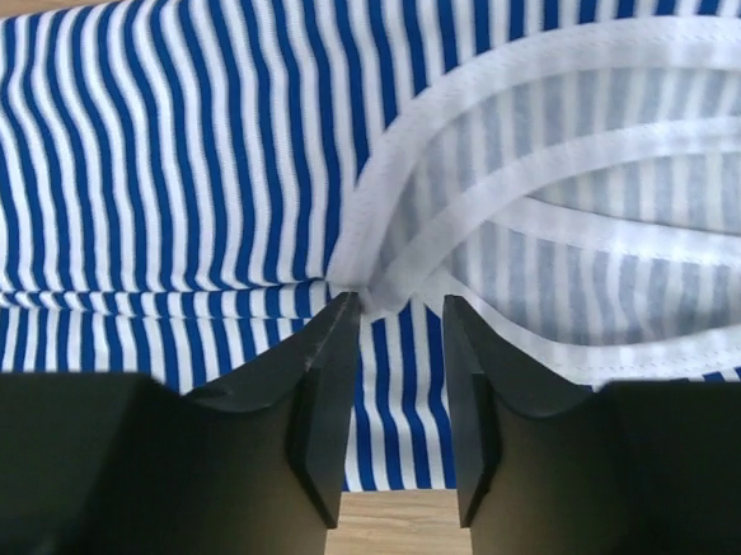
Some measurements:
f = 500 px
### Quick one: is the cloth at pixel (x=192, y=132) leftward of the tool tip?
yes

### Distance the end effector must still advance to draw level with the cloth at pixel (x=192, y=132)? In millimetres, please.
Around 50 mm forward.

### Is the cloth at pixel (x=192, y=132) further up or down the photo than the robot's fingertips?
The cloth at pixel (x=192, y=132) is further up in the photo.

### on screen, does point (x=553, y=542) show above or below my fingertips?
In the picture, point (x=553, y=542) is below the fingertips.

